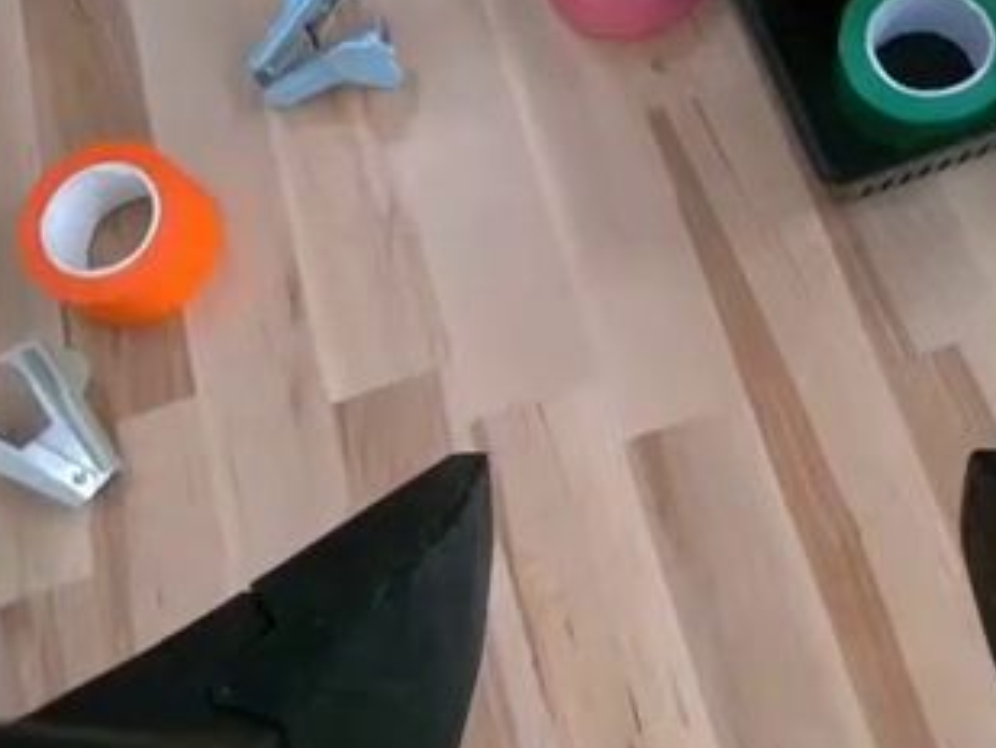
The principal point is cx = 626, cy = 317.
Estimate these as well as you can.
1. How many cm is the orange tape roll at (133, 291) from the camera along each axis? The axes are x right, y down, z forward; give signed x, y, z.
(-17.1, -0.7, 35.0)
